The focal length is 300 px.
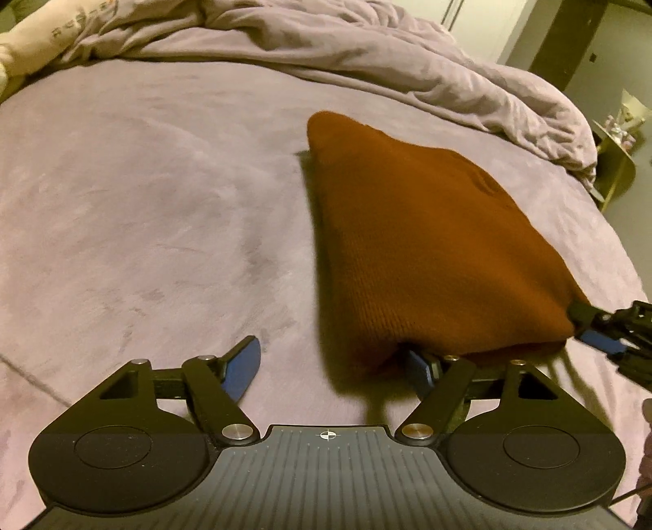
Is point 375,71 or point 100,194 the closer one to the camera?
point 100,194

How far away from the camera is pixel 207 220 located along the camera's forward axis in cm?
21.4

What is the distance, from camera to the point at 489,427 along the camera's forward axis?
0.187 feet

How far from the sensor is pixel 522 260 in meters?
0.19

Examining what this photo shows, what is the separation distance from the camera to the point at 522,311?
0.508 ft

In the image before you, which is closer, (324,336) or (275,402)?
(275,402)

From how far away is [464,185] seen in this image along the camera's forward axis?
0.838ft

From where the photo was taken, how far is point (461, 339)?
0.14 meters

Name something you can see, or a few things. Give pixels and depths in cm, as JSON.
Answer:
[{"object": "purple bed cover", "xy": [142, 203], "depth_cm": 20.8}, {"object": "rust-brown knit garment", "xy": [428, 241], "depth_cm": 16.4}]

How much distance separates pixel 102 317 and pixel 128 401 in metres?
0.12

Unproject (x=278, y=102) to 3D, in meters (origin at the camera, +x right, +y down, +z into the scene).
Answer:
(-0.067, -0.230, 0.370)

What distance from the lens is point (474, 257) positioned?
165 millimetres

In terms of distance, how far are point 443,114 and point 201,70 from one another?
0.45m

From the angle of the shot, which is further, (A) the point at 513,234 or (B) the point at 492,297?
(A) the point at 513,234

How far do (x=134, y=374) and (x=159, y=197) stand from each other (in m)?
0.18

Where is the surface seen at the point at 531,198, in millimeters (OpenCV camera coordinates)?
(319, -112, 391)

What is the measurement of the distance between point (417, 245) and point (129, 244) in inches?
7.51

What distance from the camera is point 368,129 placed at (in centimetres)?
25.8
